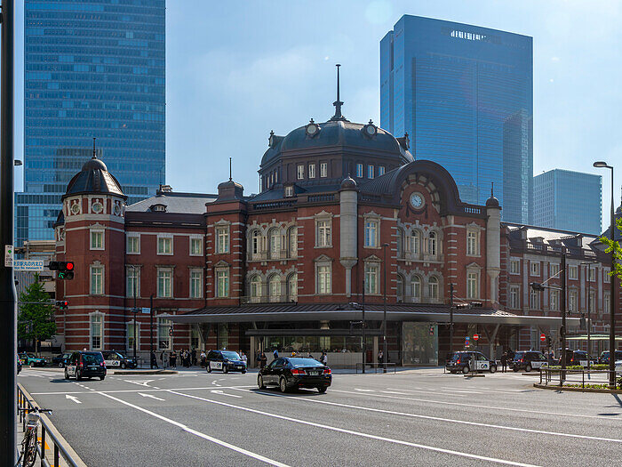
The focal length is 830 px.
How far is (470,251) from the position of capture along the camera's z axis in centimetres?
7485

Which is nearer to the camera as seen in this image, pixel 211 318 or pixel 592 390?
pixel 592 390

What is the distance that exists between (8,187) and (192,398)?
20.0m

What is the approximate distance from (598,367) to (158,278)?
39934 millimetres

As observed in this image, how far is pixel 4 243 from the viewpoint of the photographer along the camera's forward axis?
36.8 ft

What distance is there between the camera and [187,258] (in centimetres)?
7751

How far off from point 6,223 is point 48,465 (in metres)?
3.97

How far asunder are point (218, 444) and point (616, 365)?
36.8m

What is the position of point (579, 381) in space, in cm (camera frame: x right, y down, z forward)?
(1395, 766, 4240)

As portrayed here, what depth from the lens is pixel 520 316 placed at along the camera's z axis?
7431cm

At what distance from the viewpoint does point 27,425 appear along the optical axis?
12171mm

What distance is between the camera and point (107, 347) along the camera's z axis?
73130 millimetres

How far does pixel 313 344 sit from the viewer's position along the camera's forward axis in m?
67.3

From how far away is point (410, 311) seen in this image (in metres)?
67.5

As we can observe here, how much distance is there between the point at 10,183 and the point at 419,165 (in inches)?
2497

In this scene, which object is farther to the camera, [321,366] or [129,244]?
[129,244]

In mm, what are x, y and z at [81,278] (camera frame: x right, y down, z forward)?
(-19845, 3925, 72933)

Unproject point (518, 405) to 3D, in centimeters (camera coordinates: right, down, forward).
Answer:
(657, 543, 2596)

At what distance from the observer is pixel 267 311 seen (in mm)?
68338

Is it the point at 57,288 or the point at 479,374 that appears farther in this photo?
the point at 57,288

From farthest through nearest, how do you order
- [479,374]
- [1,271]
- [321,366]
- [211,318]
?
[211,318]
[479,374]
[321,366]
[1,271]

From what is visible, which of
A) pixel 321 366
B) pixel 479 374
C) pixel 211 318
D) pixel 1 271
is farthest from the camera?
pixel 211 318

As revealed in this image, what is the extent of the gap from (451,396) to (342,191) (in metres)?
40.0
